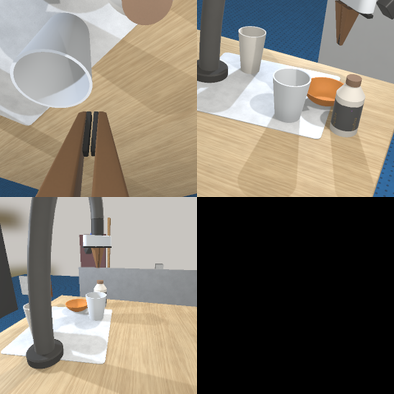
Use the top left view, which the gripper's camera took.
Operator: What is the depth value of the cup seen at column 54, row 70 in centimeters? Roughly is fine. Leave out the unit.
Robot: 27
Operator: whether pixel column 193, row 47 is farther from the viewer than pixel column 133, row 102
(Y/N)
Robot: N
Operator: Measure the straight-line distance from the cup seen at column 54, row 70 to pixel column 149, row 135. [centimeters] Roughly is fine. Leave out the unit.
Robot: 27
